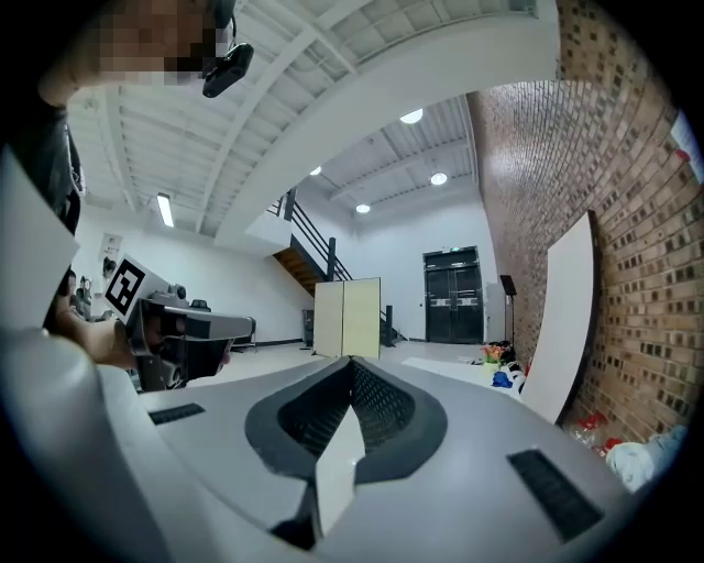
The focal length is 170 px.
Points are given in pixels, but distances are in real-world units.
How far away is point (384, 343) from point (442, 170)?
6.524 meters

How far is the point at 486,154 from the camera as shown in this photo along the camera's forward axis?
2580mm

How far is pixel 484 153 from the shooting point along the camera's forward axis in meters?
2.710

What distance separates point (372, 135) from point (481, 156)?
10.210ft

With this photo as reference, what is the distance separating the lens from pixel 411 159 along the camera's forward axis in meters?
4.573

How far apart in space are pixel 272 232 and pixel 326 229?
325.2cm

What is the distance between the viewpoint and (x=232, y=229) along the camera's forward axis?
104.38 inches

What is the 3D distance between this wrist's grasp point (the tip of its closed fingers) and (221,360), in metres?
0.198

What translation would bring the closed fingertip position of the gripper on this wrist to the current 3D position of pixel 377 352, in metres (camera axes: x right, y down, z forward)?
(0.508, 1.424, 2.943)

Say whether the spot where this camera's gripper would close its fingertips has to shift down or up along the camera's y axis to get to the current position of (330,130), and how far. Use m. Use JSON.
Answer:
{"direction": "up", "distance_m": 1.223}

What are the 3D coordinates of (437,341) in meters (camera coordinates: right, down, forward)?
(3.011, 2.286, 5.272)

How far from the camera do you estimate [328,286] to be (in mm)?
4012

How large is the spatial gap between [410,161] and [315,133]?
492.4 cm

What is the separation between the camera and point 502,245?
3.326 m

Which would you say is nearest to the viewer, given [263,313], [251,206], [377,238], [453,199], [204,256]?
[251,206]

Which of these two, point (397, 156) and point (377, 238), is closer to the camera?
point (397, 156)

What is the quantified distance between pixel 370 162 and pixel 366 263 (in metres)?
4.097

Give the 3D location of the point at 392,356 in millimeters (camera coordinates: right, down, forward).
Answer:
(1007, 2017, 3878)

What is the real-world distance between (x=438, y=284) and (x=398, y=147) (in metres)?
4.841

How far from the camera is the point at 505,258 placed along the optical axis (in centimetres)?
318.0

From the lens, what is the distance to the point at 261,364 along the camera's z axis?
2.826 metres

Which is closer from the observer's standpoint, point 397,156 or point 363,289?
point 363,289

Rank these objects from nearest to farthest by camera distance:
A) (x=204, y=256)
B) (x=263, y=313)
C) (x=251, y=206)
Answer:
1. (x=251, y=206)
2. (x=204, y=256)
3. (x=263, y=313)

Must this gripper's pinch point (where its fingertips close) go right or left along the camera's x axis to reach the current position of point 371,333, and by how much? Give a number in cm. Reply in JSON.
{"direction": "right", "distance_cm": 38.8}

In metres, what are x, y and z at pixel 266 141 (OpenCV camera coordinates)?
(-0.961, -1.529, 1.427)

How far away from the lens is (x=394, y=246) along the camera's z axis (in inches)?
265.35
